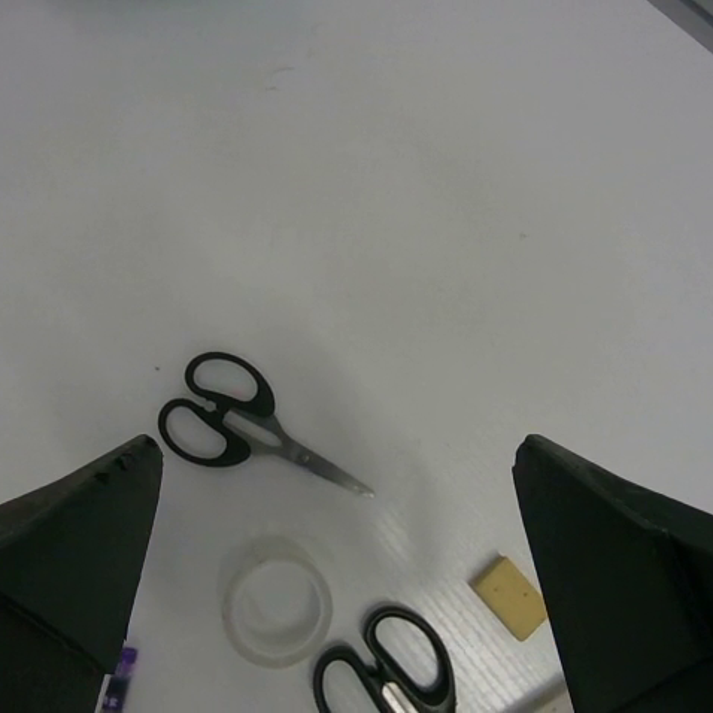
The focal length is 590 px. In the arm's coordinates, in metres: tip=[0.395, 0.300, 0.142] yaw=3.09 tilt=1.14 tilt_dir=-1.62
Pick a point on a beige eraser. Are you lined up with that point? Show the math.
Beige eraser: pixel (504, 589)
Going straight down, the gripper lands at: (339, 494)
Error right in the picture ~ 0.077 m
Error up in the picture ~ -0.046 m
Picture right, in the arm's axes = (cos(yaw), sin(yaw)) = (cos(3.09), sin(3.09)) = (-0.999, 0.052)
Picture up, in the arm's axes = (-sin(yaw), cos(yaw)) = (-0.052, -0.999)
Move = error right * picture right + error up * picture up = 0.077 * (-0.999, 0.052) + (-0.046) * (-0.052, -0.999) = (-0.075, 0.050) m
New position = tip + move = (0.395, 0.300) + (-0.075, 0.050) = (0.320, 0.350) m
Distance to move = sqrt((-0.075)**2 + 0.050**2) = 0.090 m
Lined up (within 0.02 m)? 0.090 >= 0.02, so no
